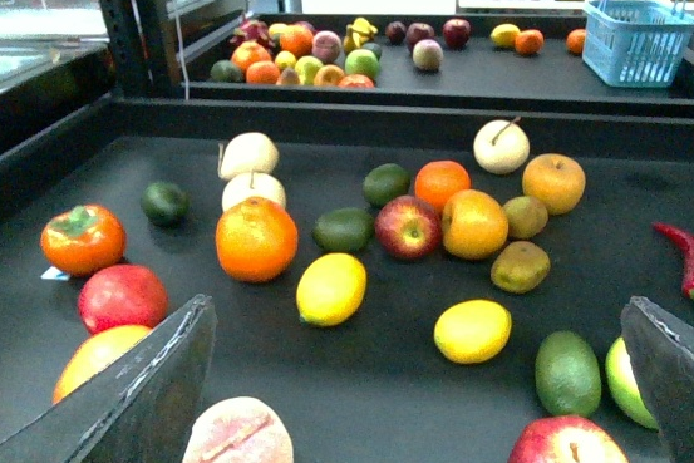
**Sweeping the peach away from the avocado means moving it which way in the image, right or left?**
left

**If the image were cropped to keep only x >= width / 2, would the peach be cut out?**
yes

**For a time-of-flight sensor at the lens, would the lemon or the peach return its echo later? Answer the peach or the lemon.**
the lemon

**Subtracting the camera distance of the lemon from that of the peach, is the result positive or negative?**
negative

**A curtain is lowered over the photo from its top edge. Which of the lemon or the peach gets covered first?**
the lemon

